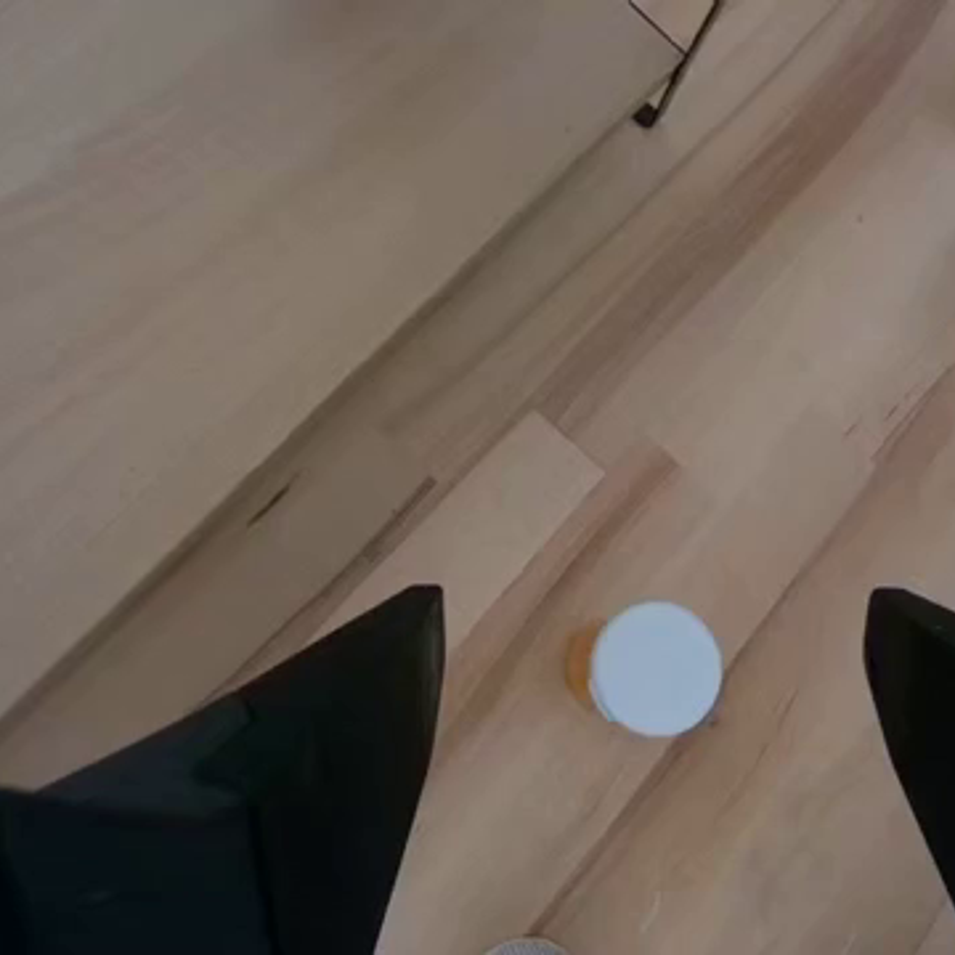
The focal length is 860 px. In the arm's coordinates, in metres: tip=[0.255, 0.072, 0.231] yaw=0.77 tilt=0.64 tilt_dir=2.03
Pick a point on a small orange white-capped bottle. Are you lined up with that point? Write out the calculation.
Small orange white-capped bottle: pixel (659, 672)
Spot straight below the gripper: (480, 688)
Offset right in the picture ≈ 0.053 m
Offset up in the picture ≈ 0.003 m
Picture right, in the arm's axes = (cos(yaw), sin(yaw)) = (cos(0.77), sin(0.77)) = (0.718, 0.696)
Picture up, in the arm's axes = (-sin(yaw), cos(yaw)) = (-0.696, 0.718)
Move = offset right × picture right + offset up × picture up = 0.053 × (0.718, 0.696) + 0.003 × (-0.696, 0.718) = (0.036, 0.039) m
New position = tip + move = (0.255, 0.072) + (0.036, 0.039) = (0.291, 0.111) m
Distance to move = √(0.036² + 0.039²) = 0.053 m
Lined up (within 0.02 m)? 0.053 ≥ 0.02, so no
